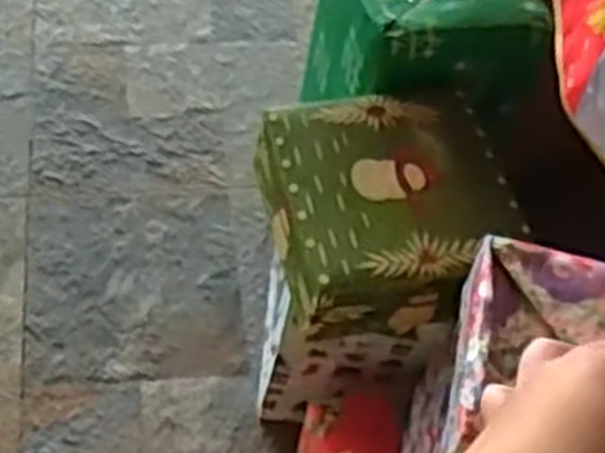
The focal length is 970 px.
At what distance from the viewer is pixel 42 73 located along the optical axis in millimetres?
1063

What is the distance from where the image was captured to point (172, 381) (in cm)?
87.7

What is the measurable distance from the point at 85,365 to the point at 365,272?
0.354 metres

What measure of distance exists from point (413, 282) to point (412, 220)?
1.72 inches

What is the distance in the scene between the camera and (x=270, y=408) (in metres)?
0.849

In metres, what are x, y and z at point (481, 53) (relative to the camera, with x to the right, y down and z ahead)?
(0.130, -0.128, 0.725)

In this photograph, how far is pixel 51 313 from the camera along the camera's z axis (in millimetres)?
894

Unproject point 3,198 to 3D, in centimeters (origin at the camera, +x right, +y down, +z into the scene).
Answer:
(-30.4, -2.7, 96.0)

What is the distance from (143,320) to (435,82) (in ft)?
1.189

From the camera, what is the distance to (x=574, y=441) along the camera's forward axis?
14.67 inches

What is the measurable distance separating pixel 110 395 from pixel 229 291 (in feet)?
0.499

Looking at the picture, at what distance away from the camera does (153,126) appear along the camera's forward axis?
1.033 metres

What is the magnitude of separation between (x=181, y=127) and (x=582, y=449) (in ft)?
2.395

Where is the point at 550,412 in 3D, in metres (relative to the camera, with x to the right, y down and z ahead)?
(0.090, 0.068, 0.382)

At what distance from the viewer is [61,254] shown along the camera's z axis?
3.052 feet

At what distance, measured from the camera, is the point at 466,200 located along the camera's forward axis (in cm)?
66.7

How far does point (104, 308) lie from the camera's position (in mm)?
905

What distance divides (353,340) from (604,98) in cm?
27.0
